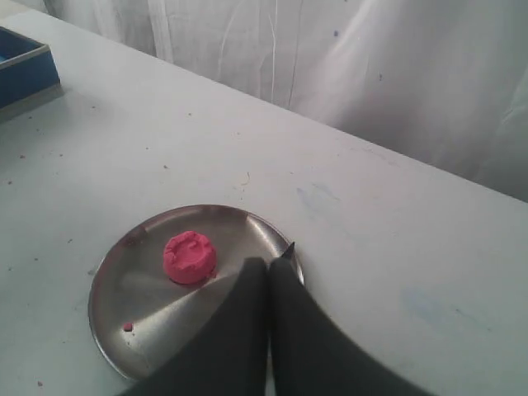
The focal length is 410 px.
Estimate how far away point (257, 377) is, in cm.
6.4
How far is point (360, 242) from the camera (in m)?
0.584
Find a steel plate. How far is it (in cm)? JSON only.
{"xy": [133, 290], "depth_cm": 50.1}
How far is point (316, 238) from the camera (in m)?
0.587
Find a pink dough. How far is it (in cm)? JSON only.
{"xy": [190, 253], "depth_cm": 52.5}
